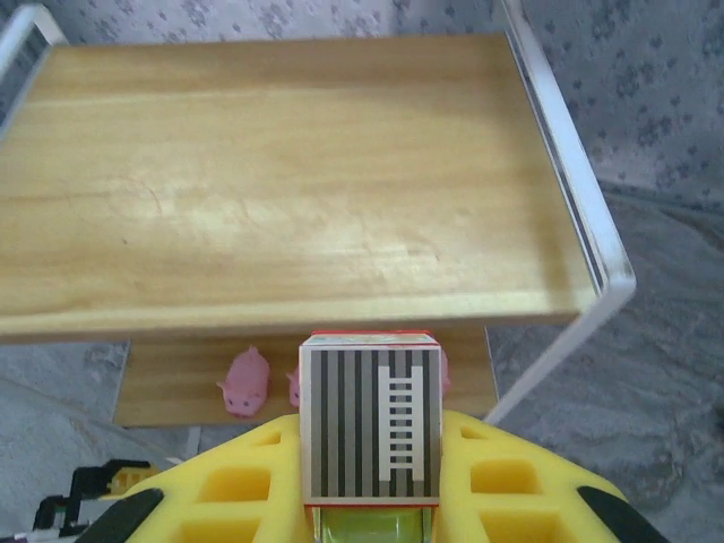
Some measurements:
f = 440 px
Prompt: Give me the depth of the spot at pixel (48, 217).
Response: 8.2 inches.

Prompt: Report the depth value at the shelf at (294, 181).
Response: 8.6 inches.

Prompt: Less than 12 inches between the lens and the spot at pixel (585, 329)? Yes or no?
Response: Yes.

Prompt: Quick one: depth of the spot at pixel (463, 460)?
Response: 2.8 inches.

